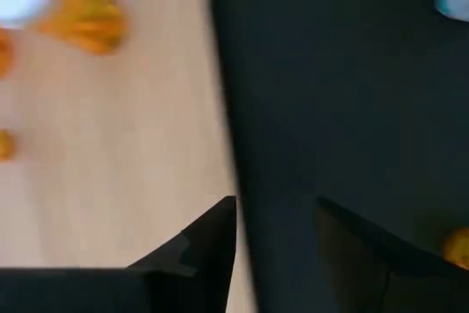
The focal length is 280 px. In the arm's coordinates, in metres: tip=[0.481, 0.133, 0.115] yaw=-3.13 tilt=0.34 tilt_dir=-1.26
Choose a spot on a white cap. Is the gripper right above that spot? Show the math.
White cap: at (16, 16)
Going straight down, the gripper lands at: (277, 179)
Gap right in the image ≈ -0.110 m
Gap up in the image ≈ 0.080 m
Image right, in the arm's axes = (cos(yaw), sin(yaw)) = (cos(-3.13), sin(-3.13)) = (-1.000, -0.012)
Image up, in the arm's axes = (-sin(yaw), cos(yaw)) = (0.012, -1.000)
Move = gap right × image right + gap up × image up = -0.110 × (-1.000, -0.012) + 0.080 × (0.012, -1.000) = (0.111, -0.079) m
Goal = tip + move = (0.481, 0.133) + (0.111, -0.079) = (0.592, 0.054) m
Distance to move = √(0.111² + (-0.079)²) = 0.136 m
Lined up (within 0.02 m)? 0.136 ≥ 0.02, so no
